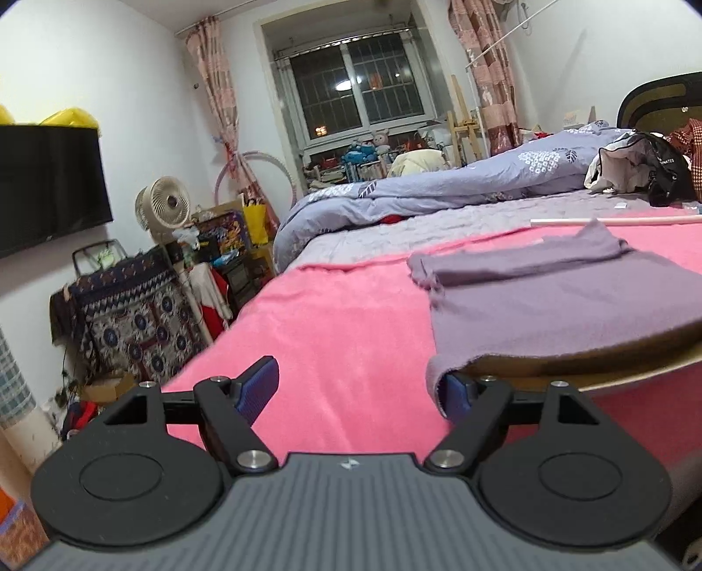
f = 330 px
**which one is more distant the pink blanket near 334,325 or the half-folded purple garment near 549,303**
The pink blanket.

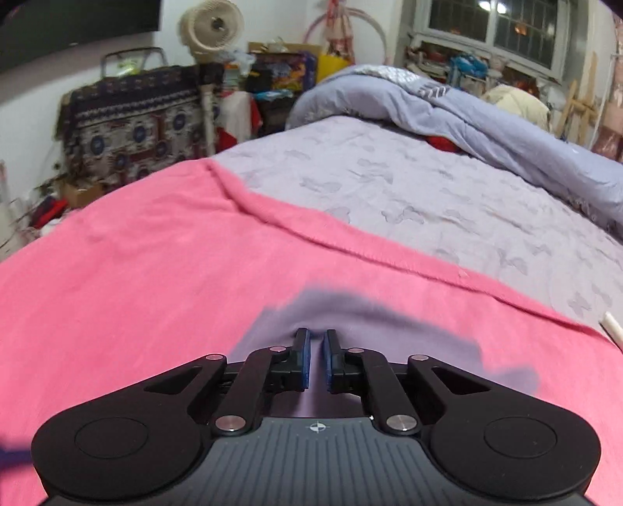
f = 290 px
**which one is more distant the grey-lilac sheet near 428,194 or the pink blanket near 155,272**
The grey-lilac sheet.

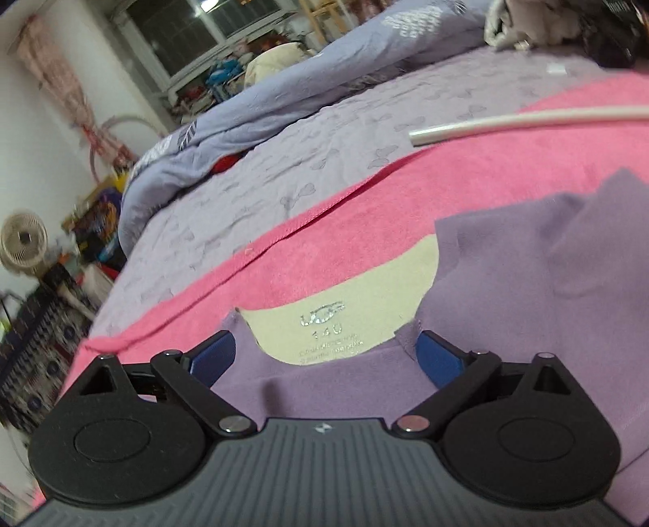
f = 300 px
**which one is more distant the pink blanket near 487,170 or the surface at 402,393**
The pink blanket near 487,170.

